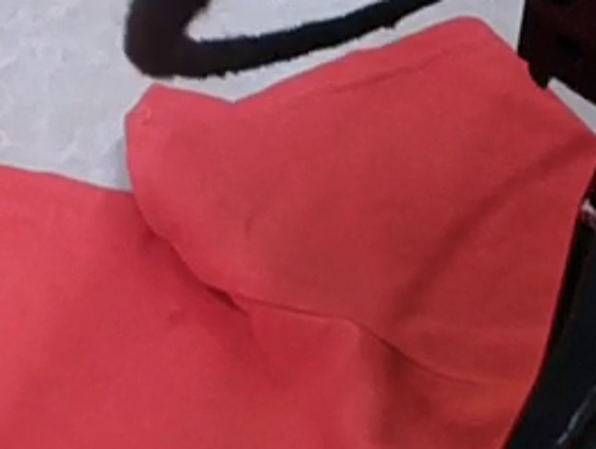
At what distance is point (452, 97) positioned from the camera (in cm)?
27.3

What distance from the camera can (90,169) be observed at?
0.294m

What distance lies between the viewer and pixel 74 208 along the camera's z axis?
0.914 feet

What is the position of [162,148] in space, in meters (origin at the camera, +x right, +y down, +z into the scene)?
(-0.046, -0.026, 0.274)

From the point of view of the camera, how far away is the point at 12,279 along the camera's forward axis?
26.3 centimetres

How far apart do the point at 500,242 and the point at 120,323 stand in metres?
0.117

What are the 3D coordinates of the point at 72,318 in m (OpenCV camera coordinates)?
(-0.072, 0.028, 0.251)

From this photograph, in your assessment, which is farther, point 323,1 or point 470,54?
point 323,1

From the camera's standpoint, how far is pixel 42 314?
253 millimetres

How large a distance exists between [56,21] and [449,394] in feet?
0.850

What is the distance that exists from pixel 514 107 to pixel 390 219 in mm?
65

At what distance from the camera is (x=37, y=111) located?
32.0 cm

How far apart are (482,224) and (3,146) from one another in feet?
0.621

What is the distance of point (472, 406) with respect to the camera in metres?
0.199

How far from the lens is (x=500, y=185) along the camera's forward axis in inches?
9.72

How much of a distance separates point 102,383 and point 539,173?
0.148 meters

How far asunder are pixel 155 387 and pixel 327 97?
11.6cm

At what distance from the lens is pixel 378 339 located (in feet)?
0.707

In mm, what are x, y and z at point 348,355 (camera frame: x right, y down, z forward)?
(13, 34, 209)
